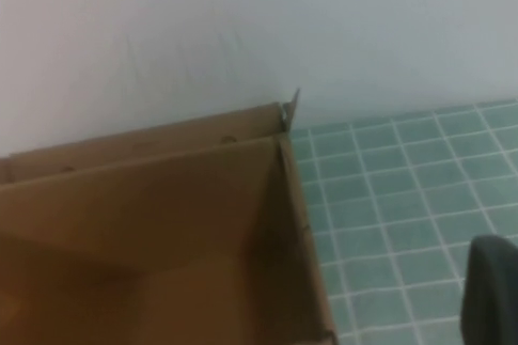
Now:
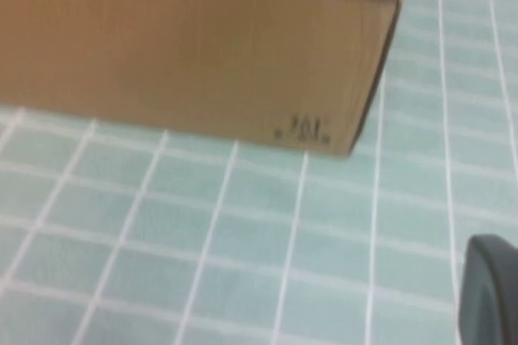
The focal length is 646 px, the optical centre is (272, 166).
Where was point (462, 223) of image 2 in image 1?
out of view
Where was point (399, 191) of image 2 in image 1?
out of view
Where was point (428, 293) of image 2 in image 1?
out of view
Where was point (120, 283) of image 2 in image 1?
out of view
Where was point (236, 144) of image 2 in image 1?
out of view
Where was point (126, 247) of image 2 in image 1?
out of view
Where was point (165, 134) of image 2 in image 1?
out of view
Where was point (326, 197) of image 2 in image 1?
out of view
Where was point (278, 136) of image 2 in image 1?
out of view
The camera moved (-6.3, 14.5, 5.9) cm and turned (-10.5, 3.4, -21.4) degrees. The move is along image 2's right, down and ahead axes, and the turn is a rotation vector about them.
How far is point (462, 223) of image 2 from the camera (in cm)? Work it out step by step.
Same point in image 1: out of view, so can't triangulate
Depth by eye ≈ 41.8 cm
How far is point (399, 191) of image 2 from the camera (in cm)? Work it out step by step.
Same point in image 1: out of view, so can't triangulate
Depth by eye ≈ 43.2 cm
